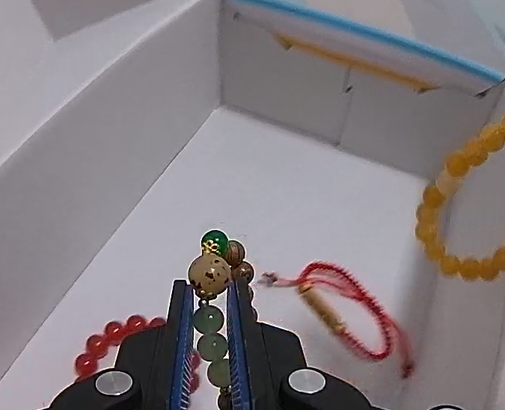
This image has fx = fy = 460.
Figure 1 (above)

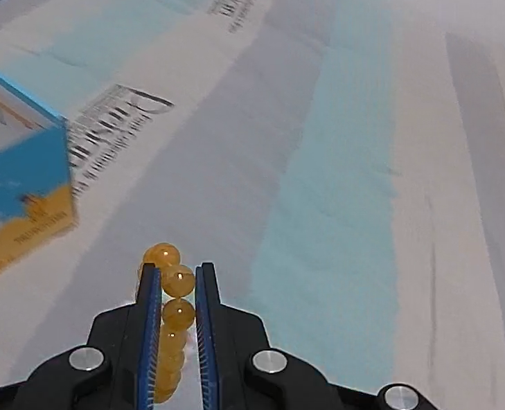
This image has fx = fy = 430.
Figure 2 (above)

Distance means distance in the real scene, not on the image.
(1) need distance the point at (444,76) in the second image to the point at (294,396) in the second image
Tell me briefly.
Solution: About 36.6 inches apart.
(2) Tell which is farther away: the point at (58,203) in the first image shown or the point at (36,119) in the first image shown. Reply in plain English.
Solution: Looks like the point at (58,203) in the first image shown.
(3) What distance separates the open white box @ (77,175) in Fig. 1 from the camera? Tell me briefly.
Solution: Around 10.0 inches.
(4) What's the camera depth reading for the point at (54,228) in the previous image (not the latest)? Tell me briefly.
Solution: Roughly 9.8 inches.
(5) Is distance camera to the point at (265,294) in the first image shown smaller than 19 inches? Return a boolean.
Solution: true
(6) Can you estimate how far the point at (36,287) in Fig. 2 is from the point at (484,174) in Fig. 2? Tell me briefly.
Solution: Estimated: 25.5 inches.
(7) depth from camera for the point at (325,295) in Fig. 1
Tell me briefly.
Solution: The point at (325,295) in Fig. 1 sits about 11.7 inches away.
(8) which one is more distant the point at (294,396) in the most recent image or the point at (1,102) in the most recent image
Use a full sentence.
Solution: My answer is the point at (1,102) in the most recent image.
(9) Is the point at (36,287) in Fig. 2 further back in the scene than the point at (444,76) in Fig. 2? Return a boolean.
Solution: false
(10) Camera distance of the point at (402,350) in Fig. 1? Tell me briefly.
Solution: Depth: 10.9 inches.
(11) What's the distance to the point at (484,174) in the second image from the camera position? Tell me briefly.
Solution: It's 24.6 inches away.
